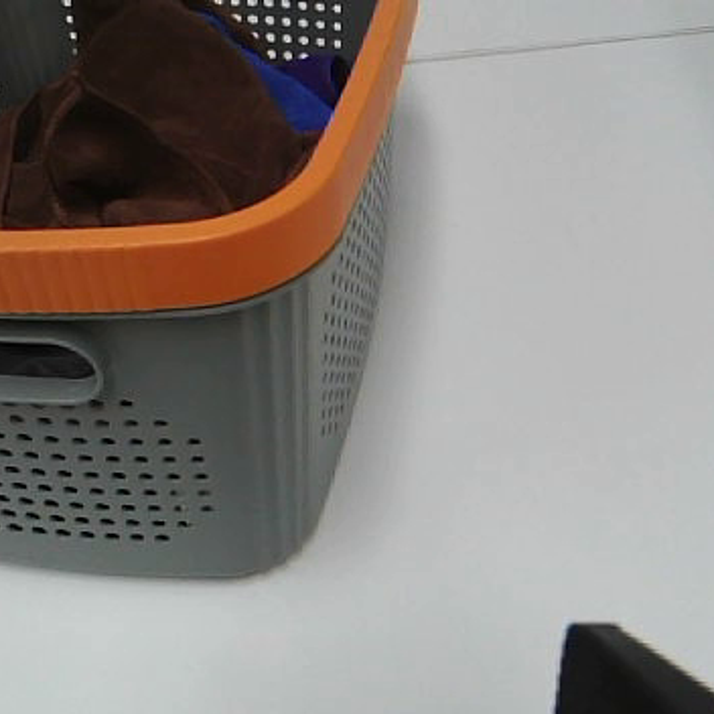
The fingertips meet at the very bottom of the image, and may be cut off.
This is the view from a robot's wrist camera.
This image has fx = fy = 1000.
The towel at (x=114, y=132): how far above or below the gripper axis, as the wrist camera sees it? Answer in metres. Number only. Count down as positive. -0.04
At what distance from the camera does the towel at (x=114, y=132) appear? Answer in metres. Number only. 0.46
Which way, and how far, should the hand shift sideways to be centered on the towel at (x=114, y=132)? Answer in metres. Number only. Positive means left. 0.06
